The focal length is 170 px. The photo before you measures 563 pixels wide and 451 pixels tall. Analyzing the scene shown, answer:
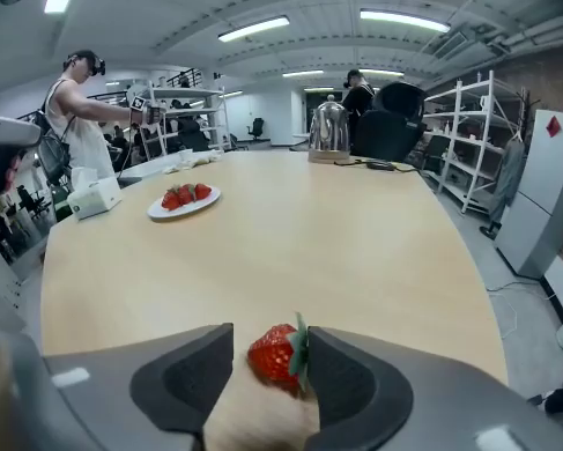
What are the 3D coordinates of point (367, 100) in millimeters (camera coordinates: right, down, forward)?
(938, -1386, 1618)

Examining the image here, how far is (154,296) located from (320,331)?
0.155 meters

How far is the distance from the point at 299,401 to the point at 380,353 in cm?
5.6

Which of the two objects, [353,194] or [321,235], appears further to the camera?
[353,194]

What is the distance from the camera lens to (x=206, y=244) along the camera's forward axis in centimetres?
21.1

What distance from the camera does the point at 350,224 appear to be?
240 mm

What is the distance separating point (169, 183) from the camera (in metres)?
0.505

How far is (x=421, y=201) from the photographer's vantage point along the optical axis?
0.314 meters

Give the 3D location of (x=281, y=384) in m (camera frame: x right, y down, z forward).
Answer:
(0.001, 0.092, 0.078)

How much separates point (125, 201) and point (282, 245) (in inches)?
19.76

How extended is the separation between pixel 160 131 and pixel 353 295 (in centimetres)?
353.0

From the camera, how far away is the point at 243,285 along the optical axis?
15.4cm

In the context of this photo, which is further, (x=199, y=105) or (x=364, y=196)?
(x=199, y=105)

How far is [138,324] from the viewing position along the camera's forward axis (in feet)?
0.362

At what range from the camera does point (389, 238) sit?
0.209 metres

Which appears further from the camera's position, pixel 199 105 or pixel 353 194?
pixel 199 105

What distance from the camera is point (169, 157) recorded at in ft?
3.708

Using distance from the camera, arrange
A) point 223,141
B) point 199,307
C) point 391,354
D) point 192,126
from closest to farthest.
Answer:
1. point 391,354
2. point 199,307
3. point 192,126
4. point 223,141

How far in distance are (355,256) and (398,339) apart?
97mm

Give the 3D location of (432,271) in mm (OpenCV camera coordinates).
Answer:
(167, 46, 154)

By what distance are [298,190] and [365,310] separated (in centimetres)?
28.3

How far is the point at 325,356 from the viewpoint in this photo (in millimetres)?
77

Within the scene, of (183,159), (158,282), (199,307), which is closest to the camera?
(199,307)
